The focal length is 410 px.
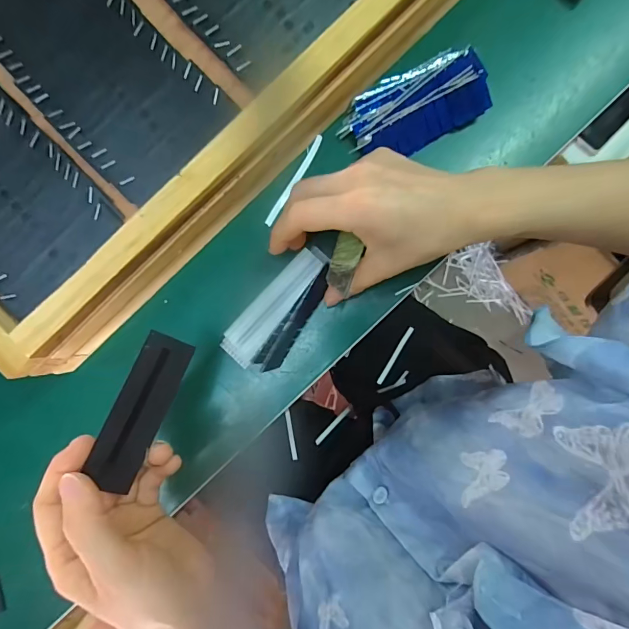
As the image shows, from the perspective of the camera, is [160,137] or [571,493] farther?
[160,137]

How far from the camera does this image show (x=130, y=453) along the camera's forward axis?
0.23 meters

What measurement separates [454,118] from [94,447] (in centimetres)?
32.1

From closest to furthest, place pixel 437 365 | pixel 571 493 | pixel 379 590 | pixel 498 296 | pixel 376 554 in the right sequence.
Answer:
pixel 571 493
pixel 379 590
pixel 376 554
pixel 437 365
pixel 498 296

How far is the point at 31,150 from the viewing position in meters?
0.27

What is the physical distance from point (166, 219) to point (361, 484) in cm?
24.1

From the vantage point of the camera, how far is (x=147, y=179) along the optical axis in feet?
0.87

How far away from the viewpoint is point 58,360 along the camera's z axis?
28.4cm

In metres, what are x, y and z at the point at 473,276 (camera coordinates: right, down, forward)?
(0.400, -0.096, 1.021)

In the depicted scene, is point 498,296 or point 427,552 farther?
point 498,296

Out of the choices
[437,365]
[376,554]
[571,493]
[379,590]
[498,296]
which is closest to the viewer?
[571,493]

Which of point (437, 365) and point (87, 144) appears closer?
point (87, 144)

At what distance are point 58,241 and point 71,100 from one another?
94 millimetres

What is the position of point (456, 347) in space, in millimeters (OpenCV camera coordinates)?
(188, 44, 538)

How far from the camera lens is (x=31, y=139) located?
0.27 metres

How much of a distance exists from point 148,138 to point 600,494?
1.032 feet

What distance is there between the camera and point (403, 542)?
261 mm

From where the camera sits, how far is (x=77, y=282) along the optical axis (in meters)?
0.25

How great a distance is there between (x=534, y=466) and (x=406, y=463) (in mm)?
91

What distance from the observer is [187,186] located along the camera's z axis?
24.8cm

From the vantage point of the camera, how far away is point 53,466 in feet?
0.71

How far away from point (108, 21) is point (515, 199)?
0.28m

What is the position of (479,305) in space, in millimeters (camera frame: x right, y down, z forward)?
(416, -23, 1024)
